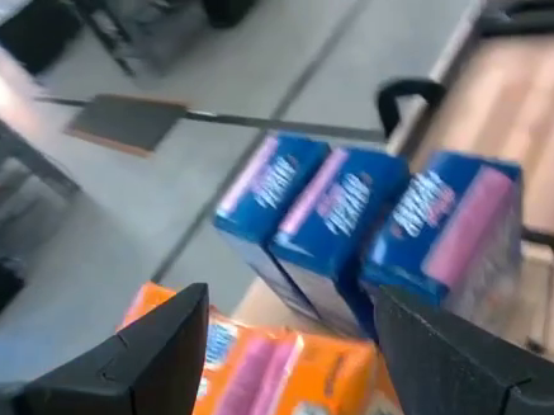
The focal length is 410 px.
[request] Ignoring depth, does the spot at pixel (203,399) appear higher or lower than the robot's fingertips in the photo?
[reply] lower
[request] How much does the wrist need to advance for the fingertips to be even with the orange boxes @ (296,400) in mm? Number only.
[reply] 25
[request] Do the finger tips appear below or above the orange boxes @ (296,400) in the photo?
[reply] above
